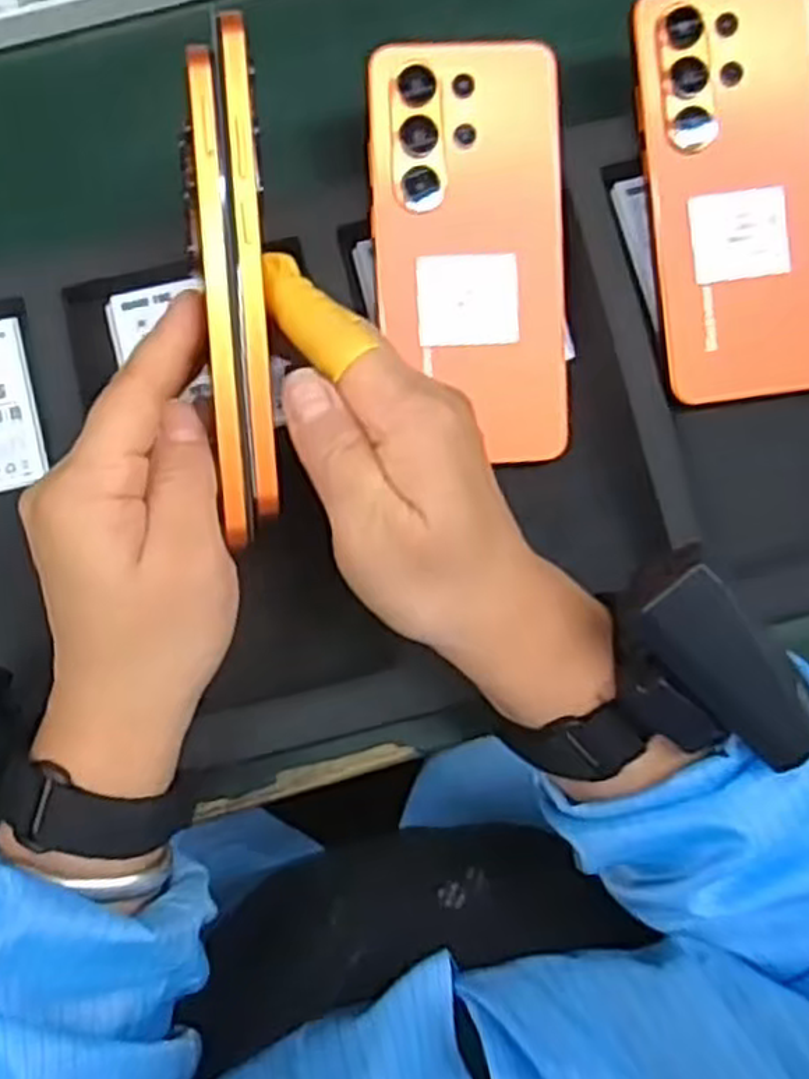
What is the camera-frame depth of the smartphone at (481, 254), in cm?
37.8
